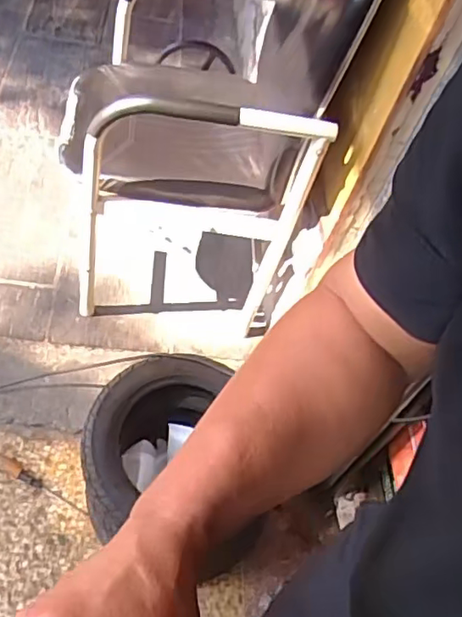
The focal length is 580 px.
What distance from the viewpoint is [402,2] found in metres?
0.939

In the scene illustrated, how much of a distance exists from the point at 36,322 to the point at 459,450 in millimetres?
1176

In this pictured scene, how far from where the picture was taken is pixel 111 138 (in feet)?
3.854

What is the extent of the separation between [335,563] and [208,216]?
72.4 centimetres

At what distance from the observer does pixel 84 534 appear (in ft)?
3.851

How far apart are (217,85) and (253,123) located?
0.466m

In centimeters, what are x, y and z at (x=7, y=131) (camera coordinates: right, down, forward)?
(-65.2, -51.4, 163.8)

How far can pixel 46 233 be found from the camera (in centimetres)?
149.1

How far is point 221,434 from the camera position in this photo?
0.329m

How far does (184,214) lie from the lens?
1.140m

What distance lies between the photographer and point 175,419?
122.0 centimetres

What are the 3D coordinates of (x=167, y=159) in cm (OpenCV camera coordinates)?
(-13.4, -31.3, 120.2)

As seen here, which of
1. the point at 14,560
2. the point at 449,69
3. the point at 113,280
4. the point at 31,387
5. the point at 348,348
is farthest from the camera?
the point at 113,280

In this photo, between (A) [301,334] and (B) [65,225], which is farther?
(B) [65,225]

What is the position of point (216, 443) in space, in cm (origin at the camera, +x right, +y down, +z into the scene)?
(-0.8, 7.5, 32.5)

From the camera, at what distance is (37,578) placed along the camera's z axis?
3.627 ft

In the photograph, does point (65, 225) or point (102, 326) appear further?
point (65, 225)

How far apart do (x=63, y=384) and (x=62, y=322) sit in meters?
0.151

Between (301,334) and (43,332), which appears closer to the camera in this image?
(301,334)

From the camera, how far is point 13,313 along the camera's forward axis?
4.295 feet

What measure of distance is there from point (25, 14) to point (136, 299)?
3.999ft

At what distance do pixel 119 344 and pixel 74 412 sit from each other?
7.30 inches

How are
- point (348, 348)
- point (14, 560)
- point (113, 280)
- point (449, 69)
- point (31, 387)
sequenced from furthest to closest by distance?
point (113, 280)
point (31, 387)
point (14, 560)
point (449, 69)
point (348, 348)
